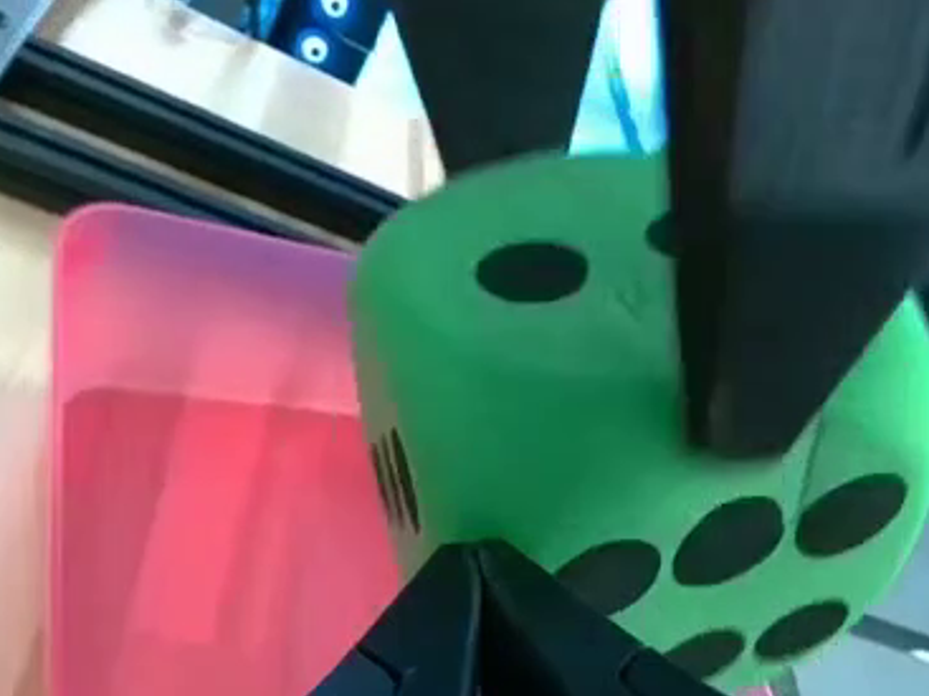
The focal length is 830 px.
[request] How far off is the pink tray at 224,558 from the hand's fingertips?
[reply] About 0.158 meters
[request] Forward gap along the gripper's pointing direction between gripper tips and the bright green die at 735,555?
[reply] About 0.007 meters
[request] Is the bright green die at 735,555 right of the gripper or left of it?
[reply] Right
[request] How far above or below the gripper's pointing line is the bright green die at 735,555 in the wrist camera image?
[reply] 0.001 meters up
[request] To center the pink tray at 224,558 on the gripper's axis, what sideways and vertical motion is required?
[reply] 0.068 meters left; 0.064 meters down
